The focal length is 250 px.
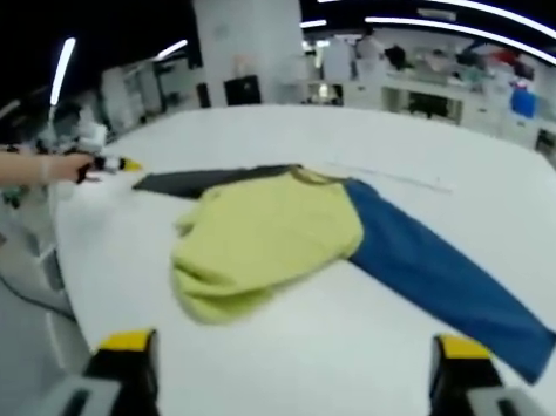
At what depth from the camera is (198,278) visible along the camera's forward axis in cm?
27.3

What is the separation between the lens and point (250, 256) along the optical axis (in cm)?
30.3

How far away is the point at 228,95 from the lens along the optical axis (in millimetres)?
2684

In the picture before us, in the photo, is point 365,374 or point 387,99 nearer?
point 365,374

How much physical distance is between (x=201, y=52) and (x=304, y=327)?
3590 mm

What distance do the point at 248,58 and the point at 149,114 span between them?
3.90 m

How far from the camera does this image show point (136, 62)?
445.9 cm

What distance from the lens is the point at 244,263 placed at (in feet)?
0.94

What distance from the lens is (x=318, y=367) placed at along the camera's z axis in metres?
0.20

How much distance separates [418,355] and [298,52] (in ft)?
11.76

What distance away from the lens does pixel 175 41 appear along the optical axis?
14.563ft

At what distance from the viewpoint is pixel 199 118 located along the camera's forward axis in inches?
51.53

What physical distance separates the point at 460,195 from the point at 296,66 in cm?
259.9

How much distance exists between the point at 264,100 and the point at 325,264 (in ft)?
9.18

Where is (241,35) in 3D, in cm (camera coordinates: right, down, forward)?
(-46.6, -206.9, 239.3)

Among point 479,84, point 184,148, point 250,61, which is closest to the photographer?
point 184,148

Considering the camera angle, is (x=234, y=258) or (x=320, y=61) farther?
(x=320, y=61)

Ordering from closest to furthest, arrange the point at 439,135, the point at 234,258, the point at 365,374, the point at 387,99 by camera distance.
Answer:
the point at 365,374
the point at 234,258
the point at 439,135
the point at 387,99

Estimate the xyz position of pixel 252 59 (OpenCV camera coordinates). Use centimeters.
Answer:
(-31.4, -175.7, 250.3)

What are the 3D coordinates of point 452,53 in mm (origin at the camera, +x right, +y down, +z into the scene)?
(4176, -3911, 3990)

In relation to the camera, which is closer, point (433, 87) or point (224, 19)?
point (433, 87)

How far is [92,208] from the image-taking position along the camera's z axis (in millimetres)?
575

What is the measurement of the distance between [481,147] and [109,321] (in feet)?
3.43
